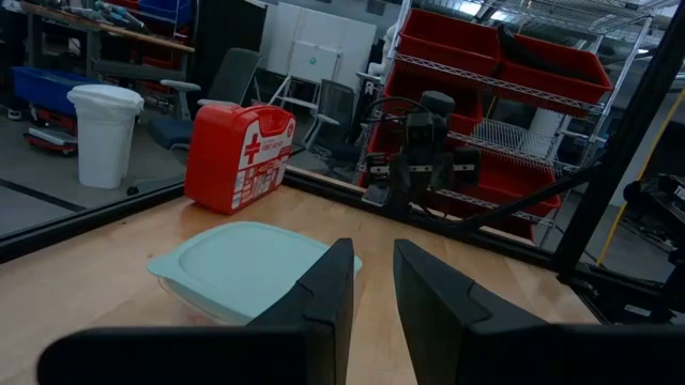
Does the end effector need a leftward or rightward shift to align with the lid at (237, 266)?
left
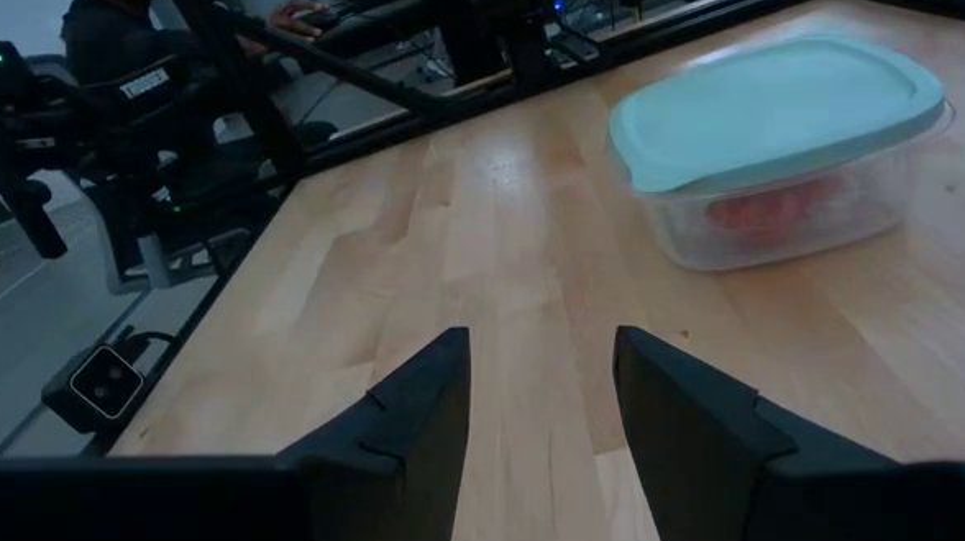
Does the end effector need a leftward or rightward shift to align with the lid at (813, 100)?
right
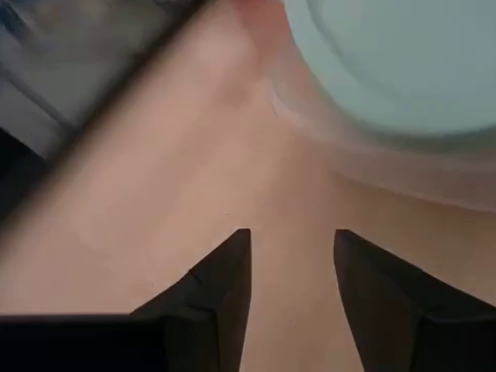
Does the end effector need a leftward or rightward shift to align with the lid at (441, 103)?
right
